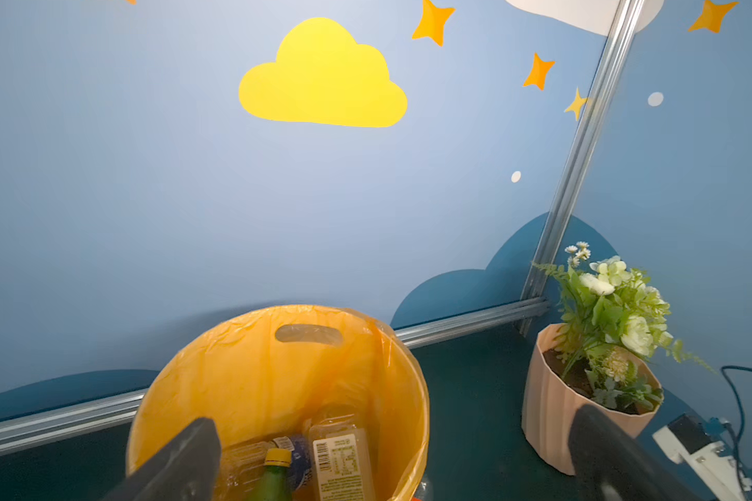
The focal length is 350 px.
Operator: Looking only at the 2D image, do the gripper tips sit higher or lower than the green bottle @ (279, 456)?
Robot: higher
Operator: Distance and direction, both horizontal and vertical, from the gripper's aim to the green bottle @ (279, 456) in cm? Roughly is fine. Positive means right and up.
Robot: (-13, -33)
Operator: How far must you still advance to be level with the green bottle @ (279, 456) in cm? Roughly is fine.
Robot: 20
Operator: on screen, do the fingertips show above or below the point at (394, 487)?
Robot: above
